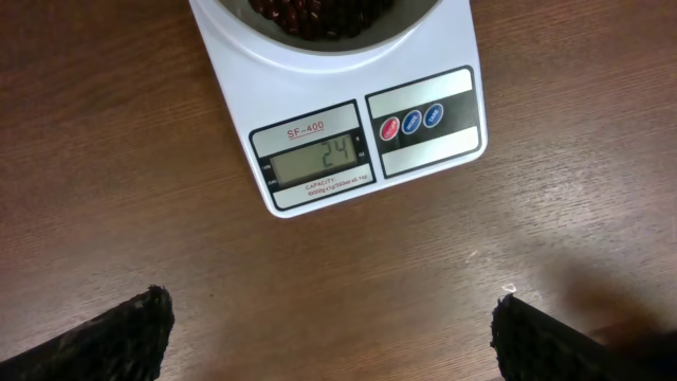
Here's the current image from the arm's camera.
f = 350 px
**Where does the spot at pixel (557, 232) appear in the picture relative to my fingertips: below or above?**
above

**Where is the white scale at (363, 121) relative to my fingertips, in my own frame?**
right by 1.5 cm / up by 1.8 cm / forward by 13.9 cm

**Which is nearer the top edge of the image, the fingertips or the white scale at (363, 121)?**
the white scale at (363, 121)

